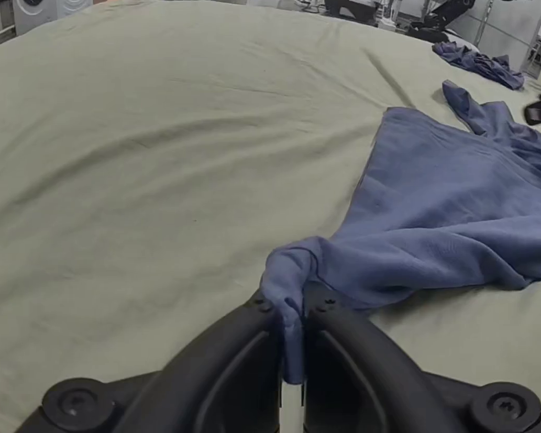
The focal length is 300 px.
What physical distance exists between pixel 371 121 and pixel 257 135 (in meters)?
0.148

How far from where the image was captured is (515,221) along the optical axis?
0.183 meters

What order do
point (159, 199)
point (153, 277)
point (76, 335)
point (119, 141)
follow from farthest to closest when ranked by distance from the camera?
point (119, 141) → point (159, 199) → point (153, 277) → point (76, 335)

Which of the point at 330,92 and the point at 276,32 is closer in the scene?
the point at 330,92

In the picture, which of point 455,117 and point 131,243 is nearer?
point 131,243

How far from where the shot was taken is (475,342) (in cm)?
15.7

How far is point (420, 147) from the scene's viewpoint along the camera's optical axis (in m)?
0.281

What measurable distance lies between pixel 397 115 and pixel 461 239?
22.6cm

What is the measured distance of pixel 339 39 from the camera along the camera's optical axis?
63.2cm

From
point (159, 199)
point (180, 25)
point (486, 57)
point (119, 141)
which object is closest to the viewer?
point (159, 199)

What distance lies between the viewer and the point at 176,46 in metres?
0.450

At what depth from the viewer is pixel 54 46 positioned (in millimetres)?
427

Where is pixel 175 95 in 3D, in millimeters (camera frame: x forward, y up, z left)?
(322, 140, 116)

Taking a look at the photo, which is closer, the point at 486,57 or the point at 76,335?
the point at 76,335

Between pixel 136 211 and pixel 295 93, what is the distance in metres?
0.255

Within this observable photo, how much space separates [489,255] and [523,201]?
0.451ft

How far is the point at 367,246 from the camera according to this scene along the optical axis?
159 millimetres

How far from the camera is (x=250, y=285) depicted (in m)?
0.175

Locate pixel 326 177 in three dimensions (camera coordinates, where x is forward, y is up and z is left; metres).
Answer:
(0.248, 0.033, -0.047)

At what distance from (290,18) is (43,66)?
68.0cm

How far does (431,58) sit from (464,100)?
0.412 meters

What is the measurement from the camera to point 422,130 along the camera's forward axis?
0.307 metres

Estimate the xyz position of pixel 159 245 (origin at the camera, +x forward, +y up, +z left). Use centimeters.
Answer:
(18.5, -2.1, 7.1)
